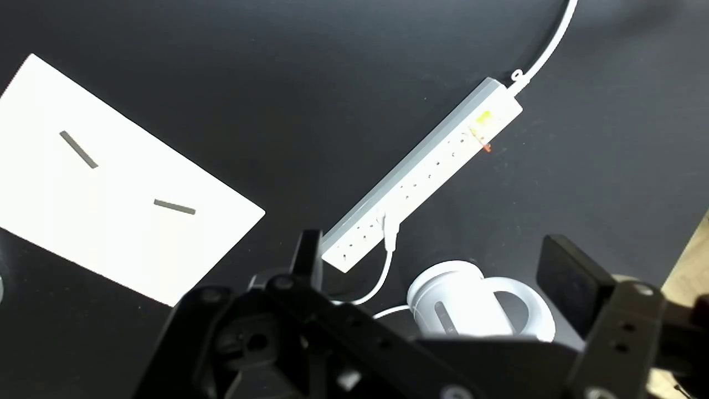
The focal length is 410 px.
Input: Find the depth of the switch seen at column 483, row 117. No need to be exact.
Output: roughly 506 mm
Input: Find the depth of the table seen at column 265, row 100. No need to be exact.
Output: roughly 484 mm
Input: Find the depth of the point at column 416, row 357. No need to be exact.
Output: roughly 78 mm
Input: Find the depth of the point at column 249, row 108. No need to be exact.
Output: roughly 486 mm
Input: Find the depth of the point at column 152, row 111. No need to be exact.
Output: roughly 469 mm
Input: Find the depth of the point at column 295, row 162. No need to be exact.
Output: roughly 533 mm
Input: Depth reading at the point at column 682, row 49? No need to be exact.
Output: roughly 551 mm
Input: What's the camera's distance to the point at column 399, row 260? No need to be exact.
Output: roughly 661 mm
